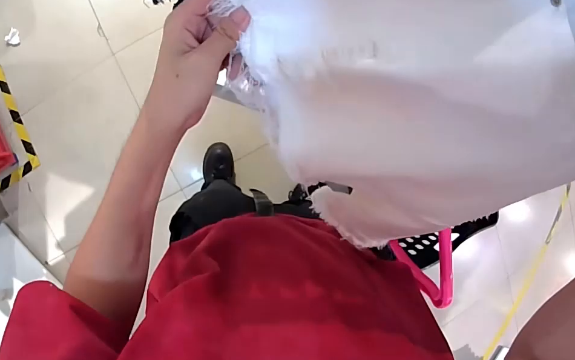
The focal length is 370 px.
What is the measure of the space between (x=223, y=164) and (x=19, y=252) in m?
1.016

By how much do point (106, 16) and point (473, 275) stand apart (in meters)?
2.025

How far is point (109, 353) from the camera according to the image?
0.233 metres

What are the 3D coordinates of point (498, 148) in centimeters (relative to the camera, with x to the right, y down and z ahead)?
(14.7, -2.0, 22.7)

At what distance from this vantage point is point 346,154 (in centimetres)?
28.4

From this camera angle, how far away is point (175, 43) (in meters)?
0.257

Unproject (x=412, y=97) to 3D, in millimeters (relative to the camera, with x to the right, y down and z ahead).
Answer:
(83, -53, 232)

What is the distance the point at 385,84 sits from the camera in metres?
0.234

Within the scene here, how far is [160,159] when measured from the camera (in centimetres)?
30.2

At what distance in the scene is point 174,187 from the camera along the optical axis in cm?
140.6

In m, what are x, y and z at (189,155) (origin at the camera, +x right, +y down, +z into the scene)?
(-0.367, -0.091, 1.358)

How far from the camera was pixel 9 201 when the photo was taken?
130.6 centimetres

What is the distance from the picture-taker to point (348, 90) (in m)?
0.248

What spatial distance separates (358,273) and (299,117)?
203 mm

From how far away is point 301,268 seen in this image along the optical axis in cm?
37.0

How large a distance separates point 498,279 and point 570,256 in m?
0.776

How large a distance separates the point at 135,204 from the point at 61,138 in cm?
129.3
